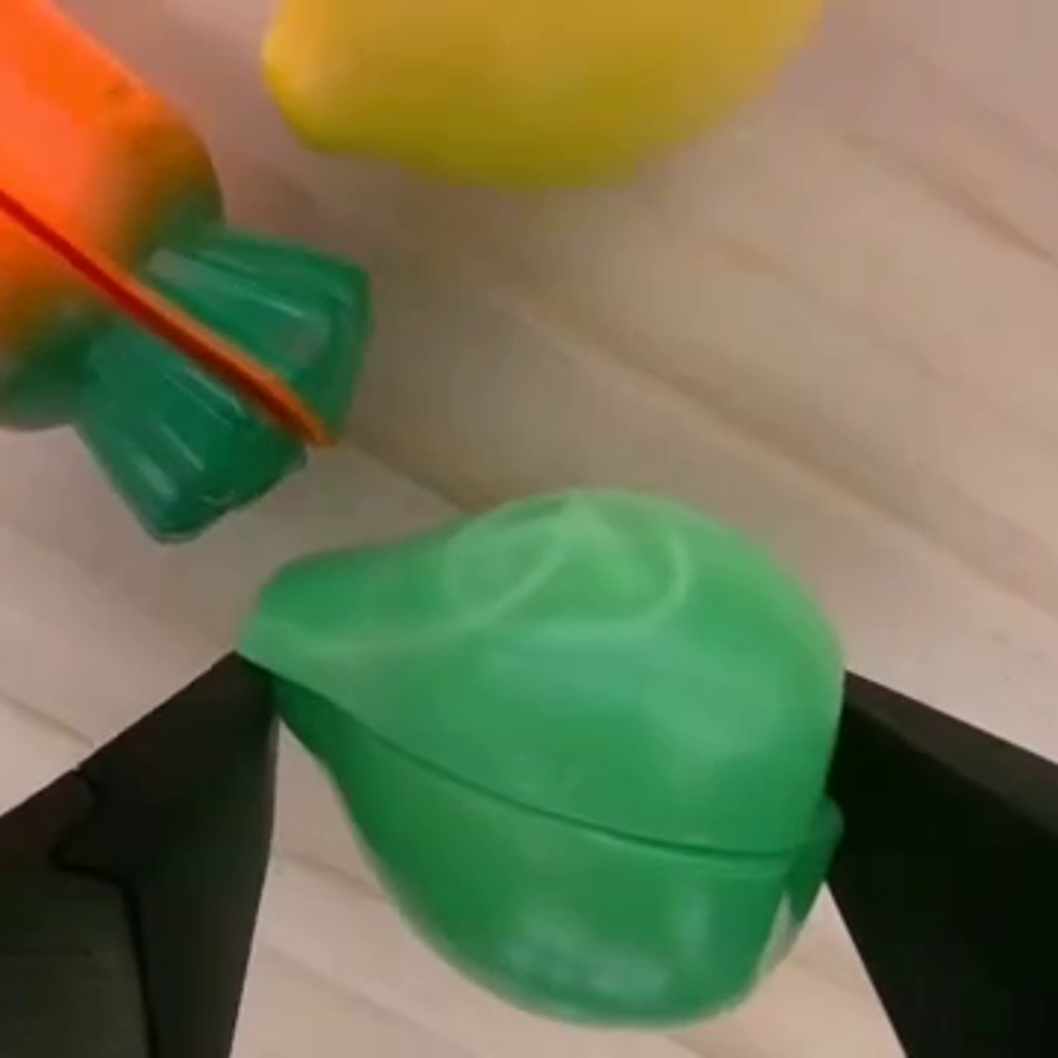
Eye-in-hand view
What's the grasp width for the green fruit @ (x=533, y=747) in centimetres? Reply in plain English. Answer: Somewhere near 4.7 centimetres.
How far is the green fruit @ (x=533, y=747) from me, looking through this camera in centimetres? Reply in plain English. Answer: Depth: 8.1 centimetres.
